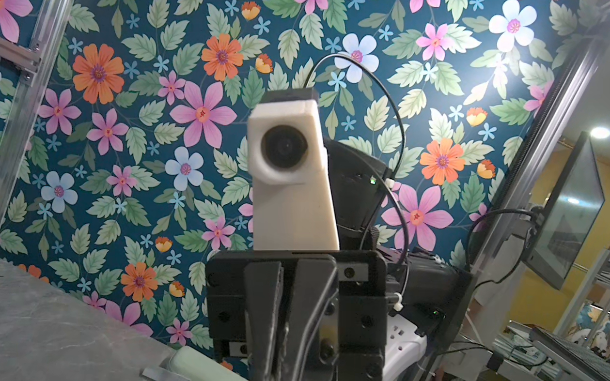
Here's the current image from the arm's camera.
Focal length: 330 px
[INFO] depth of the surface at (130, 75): 27.8 in.
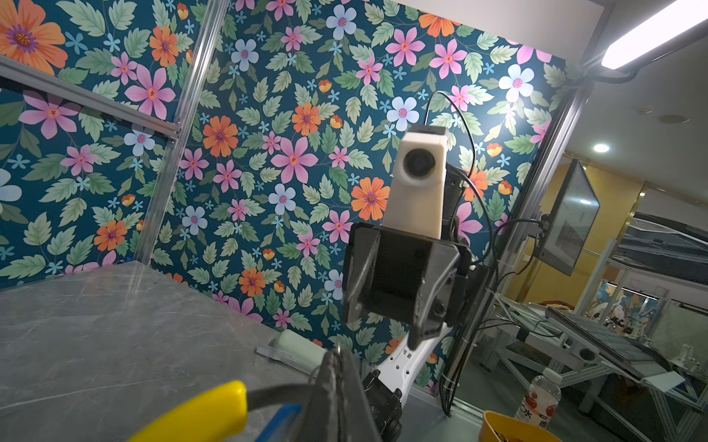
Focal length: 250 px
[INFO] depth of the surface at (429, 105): 27.0 in.
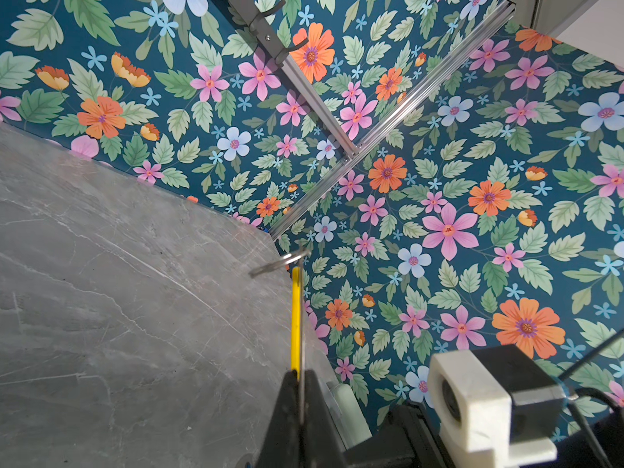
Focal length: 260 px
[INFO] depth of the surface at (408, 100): 32.6 in.
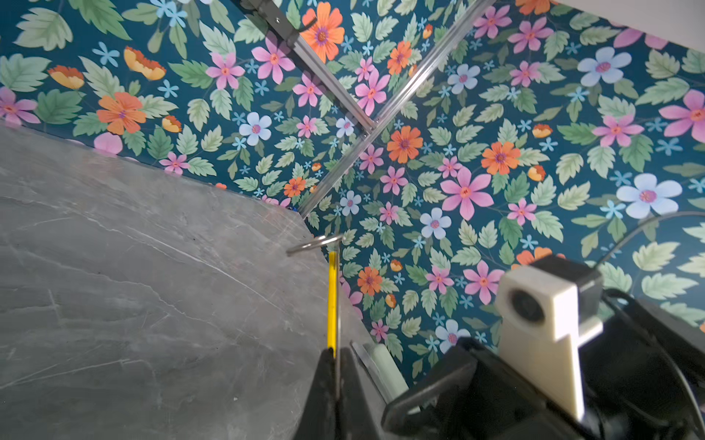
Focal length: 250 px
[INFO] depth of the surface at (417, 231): 29.8 in.
